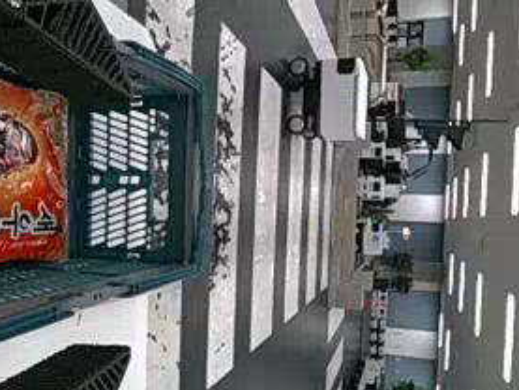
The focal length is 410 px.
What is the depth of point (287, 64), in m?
3.824
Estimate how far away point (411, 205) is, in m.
14.483
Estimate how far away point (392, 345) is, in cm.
1435.5
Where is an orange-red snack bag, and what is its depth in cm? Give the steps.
Position in the image: (12, 179)
Endpoints: (6, 81), (6, 261)
Span in the image = 261 − 81 = 180 px
Physical span ≈ 15.2 cm
Distance from the camera = focal length × physical span ÷ span in the image = 410 × 15.2 ÷ 180 = 34.6 cm
